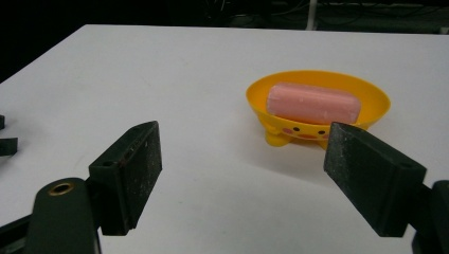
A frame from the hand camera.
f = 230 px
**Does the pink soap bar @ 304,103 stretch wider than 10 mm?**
Yep

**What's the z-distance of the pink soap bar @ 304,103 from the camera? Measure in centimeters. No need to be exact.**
I'd say 19 cm.

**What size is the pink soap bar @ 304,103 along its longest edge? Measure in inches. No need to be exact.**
Looks like 3 in.

